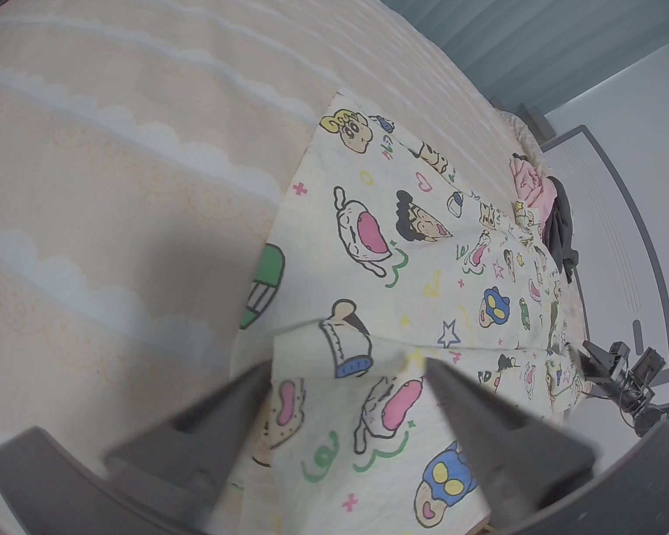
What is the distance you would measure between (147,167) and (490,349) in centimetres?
26.6

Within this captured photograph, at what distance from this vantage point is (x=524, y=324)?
0.244 meters

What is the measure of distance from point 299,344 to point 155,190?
9.3 cm

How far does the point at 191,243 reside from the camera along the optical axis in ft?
0.286

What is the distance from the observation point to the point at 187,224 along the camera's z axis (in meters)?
0.088

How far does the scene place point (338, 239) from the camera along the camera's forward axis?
123 mm

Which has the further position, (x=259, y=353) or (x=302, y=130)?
(x=302, y=130)

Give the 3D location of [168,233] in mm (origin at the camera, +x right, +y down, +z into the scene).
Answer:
(-70, -13, 83)

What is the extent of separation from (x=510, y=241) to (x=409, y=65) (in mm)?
368

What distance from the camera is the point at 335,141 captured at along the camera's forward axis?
143 millimetres

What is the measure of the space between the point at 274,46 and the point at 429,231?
0.708ft

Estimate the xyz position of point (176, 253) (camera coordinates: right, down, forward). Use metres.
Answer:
(-0.065, -0.005, 0.083)

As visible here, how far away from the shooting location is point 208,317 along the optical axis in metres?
0.084

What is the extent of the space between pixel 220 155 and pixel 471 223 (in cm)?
23.6

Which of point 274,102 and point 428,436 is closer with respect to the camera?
point 428,436

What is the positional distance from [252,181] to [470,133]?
45.9 cm

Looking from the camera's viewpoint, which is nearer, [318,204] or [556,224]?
[318,204]

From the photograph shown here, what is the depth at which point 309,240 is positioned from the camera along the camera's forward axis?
114 millimetres

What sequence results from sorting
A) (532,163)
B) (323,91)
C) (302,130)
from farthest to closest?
(532,163) → (323,91) → (302,130)

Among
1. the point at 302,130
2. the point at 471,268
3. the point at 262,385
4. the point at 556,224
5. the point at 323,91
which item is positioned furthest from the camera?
the point at 556,224

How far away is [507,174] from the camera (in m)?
0.435

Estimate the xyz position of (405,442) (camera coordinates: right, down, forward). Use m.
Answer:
(0.035, 0.090, 0.098)

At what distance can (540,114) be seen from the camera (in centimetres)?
103.4
